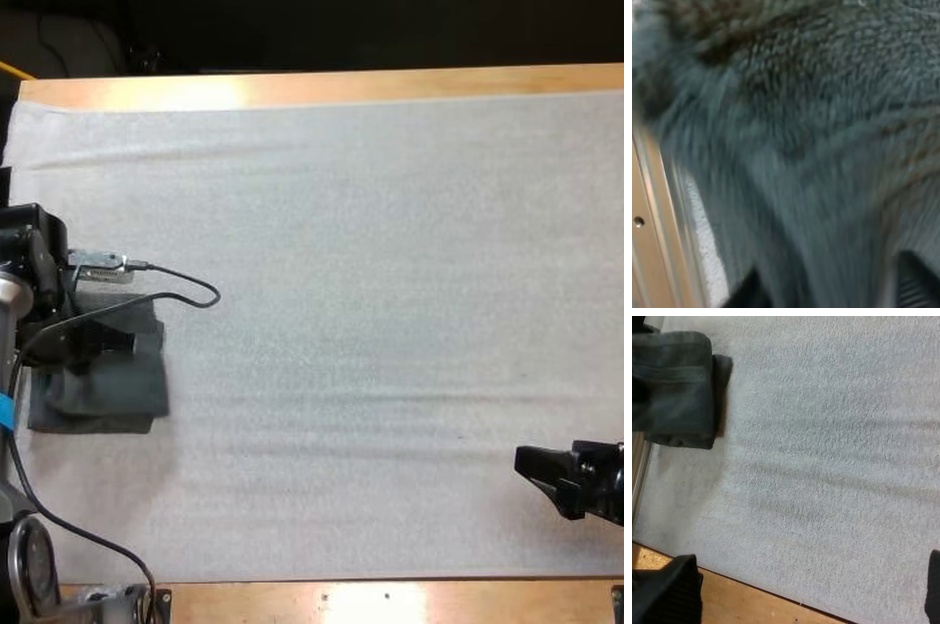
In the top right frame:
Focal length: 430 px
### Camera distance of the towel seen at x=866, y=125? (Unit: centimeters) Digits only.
12.8

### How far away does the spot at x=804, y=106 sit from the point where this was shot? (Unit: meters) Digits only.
0.127

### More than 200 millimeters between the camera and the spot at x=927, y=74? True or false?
false

